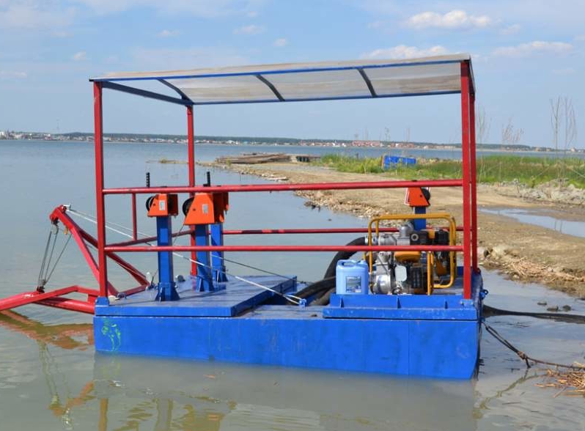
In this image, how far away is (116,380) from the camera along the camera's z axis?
21.3 feet

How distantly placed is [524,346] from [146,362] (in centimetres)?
374

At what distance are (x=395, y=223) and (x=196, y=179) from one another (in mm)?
27699

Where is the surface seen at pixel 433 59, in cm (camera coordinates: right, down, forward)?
(108, -119, 581)

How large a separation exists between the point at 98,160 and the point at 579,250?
30.2 feet

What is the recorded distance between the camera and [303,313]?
6.54m

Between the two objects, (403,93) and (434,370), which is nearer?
(434,370)

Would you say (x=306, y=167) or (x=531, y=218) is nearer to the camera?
(x=531, y=218)

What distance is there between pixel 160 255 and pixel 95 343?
3.26 feet

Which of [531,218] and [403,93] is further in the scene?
[531,218]

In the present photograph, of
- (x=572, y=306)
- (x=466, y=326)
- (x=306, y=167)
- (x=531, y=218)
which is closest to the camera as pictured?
(x=466, y=326)

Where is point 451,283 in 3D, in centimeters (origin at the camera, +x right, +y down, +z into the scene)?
(143, 61, 680)

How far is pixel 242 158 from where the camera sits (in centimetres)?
6694

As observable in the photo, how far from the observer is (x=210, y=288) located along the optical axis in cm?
759

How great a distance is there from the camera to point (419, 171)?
123ft

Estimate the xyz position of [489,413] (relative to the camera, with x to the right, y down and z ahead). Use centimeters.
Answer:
(148, 149, 567)

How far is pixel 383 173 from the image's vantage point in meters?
40.9

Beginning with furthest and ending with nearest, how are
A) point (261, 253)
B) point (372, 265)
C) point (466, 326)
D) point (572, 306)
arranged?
1. point (261, 253)
2. point (572, 306)
3. point (372, 265)
4. point (466, 326)

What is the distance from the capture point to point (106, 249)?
662 cm

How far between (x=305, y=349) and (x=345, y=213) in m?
16.6

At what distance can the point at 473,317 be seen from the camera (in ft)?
19.2

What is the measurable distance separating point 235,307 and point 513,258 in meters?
7.47

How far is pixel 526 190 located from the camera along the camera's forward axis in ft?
95.1
